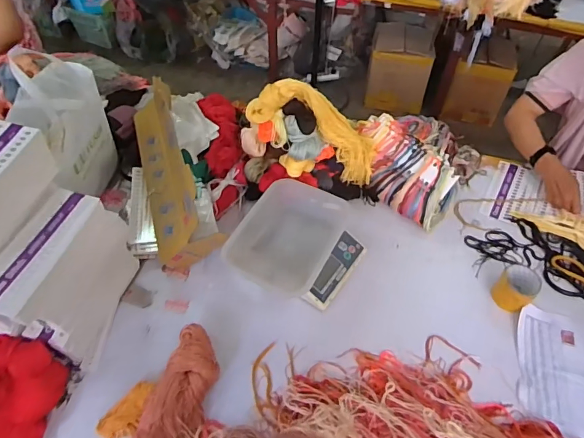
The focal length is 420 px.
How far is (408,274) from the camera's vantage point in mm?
1023

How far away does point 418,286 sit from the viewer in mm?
1009

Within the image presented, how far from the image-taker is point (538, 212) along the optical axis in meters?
1.142

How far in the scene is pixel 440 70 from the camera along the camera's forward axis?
7.364 ft

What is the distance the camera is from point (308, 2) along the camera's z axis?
232.2cm

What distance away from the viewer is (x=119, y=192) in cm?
114.4

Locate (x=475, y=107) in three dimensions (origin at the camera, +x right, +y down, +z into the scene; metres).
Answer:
(1.034, -0.627, 2.330)

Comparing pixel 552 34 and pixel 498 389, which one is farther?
pixel 552 34

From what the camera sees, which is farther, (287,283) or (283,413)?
(287,283)

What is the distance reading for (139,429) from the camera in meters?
0.773

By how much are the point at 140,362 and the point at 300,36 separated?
222.8 cm

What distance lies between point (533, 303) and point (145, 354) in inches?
34.35

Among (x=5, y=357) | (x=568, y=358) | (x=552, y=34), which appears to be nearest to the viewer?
(x=5, y=357)

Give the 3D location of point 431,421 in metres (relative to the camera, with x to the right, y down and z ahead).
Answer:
(0.256, 0.370, 0.766)

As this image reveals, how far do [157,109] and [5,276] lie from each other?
55.4 cm

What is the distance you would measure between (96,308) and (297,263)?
1.385 feet

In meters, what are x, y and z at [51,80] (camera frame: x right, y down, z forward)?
(-0.537, -0.310, 0.965)

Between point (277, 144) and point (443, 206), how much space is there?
494 millimetres

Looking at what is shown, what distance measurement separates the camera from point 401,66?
2287 mm

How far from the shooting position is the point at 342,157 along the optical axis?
3.407 feet

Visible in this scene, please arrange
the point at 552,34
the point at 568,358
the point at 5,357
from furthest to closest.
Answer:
the point at 552,34, the point at 568,358, the point at 5,357

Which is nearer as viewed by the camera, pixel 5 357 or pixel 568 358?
pixel 5 357

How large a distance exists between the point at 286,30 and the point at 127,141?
5.403 feet
